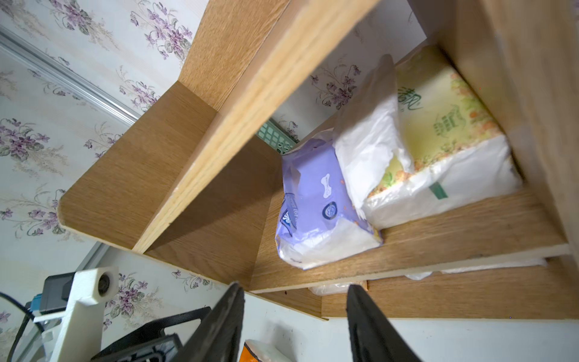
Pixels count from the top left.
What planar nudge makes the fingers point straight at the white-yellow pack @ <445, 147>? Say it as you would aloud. Right nine centimetres / up five centimetres.
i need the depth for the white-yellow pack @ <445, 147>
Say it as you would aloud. Twelve centimetres.
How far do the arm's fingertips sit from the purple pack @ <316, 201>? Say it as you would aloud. Nine centimetres.
